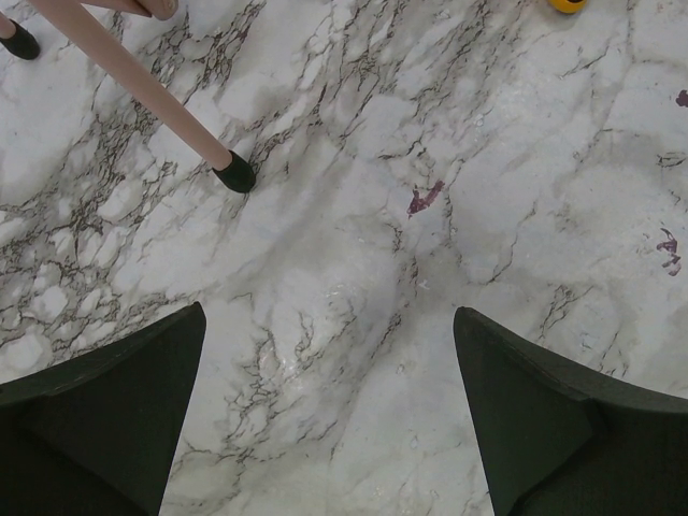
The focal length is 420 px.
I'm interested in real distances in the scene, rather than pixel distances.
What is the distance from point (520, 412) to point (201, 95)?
277mm

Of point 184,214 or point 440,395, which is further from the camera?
point 184,214

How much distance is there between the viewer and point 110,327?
0.292 meters

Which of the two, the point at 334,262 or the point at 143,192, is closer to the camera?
the point at 334,262

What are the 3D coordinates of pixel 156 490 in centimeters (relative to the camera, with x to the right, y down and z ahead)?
(-5.2, 6.1, 11.2)

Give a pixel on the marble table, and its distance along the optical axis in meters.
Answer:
[355, 215], 0.259 meters

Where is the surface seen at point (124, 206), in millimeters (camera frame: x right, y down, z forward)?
(-157, -40, 294)

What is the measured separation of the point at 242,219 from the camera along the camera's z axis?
27.5cm

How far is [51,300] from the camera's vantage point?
0.304 metres

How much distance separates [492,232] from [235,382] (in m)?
0.185

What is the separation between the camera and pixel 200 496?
27.4 centimetres

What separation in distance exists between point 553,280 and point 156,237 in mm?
253

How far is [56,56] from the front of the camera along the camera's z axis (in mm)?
311

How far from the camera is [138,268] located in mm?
289

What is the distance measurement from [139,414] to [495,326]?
98 millimetres

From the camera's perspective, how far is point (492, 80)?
0.804 feet

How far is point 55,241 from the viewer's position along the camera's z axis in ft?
1.000
